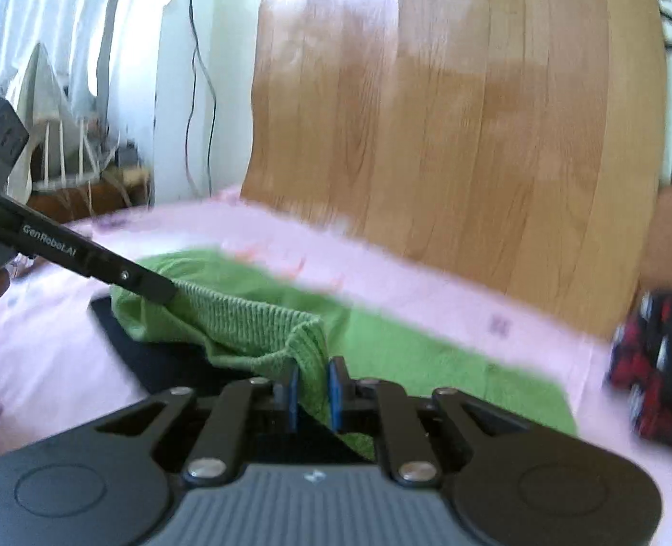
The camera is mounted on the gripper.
[request] Could you check if the spot at pixel (492,61) is closer to the camera than 300 mm?
[reply] no
[request] Could you check if the spot at pixel (363,236) is closer to the camera than 400 mm?
[reply] no
[request] Could you check if the spot at pixel (236,484) is closer to the camera than 90 mm?
[reply] yes
[request] Could you check if the spot at pixel (178,51) is closer to the camera than 400 mm?
[reply] no
